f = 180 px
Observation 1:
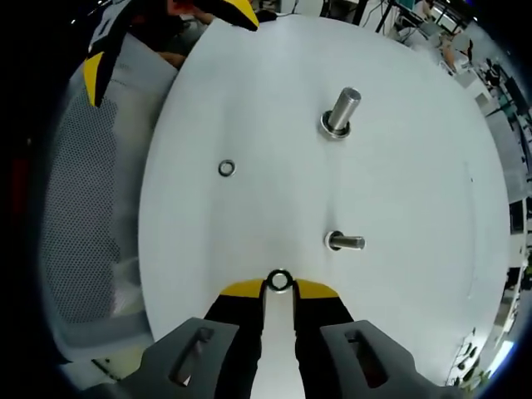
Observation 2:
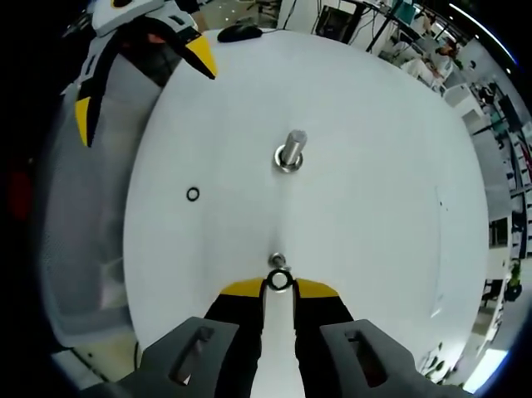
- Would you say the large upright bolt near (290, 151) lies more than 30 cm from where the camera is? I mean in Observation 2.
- No
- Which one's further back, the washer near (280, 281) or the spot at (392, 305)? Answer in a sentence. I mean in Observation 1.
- Between the washer near (280, 281) and the spot at (392, 305), the one lying at greater depth is the spot at (392, 305).
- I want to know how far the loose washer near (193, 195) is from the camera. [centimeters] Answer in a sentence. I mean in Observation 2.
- Seen from the camera, the loose washer near (193, 195) lies at a depth of 20.4 cm.
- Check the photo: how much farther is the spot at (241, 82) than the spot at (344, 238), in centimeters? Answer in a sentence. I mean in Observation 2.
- Taking the spot at (344, 238) as the reference, the spot at (241, 82) is farther away by 3.4 cm.
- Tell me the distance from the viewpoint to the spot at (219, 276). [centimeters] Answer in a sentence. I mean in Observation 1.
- The depth of the spot at (219, 276) is 15.8 cm.
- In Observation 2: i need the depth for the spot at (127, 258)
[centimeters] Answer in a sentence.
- The spot at (127, 258) appears at a camera distance of 17.7 cm.
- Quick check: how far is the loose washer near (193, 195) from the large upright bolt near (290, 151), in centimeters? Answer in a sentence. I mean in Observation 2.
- The vector from the loose washer near (193, 195) to the large upright bolt near (290, 151) has a length of 12.8 cm.
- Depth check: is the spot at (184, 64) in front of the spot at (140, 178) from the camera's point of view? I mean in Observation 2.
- No
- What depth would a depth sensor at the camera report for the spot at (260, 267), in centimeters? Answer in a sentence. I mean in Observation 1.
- The estimated depth of the spot at (260, 267) from the camera is 16.0 cm.
